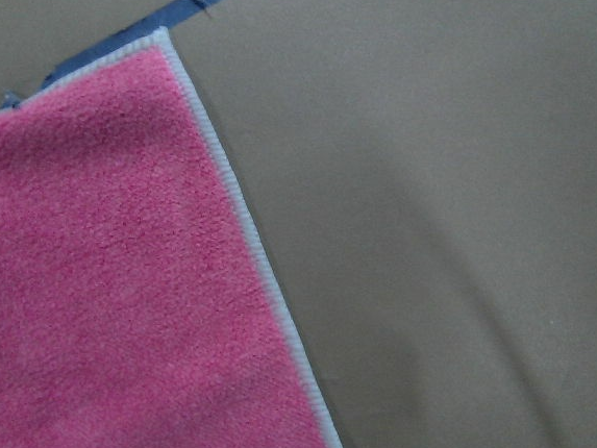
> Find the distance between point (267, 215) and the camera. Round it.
Depth: 20 cm.
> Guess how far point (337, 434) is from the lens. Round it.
Depth: 19 cm.
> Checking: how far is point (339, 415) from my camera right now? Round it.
I'd estimate 20 cm.
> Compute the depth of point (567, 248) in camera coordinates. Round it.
Somewhere near 19 cm.
